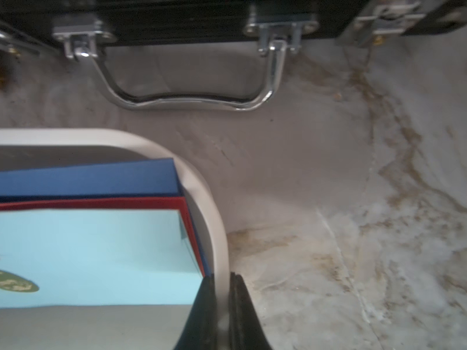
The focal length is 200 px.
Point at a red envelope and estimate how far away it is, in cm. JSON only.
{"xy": [68, 202], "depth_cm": 7.9}
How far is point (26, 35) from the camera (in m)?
0.108
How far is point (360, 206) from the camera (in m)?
0.129
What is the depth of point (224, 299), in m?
0.077
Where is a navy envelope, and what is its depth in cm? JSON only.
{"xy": [68, 180], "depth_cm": 7.4}
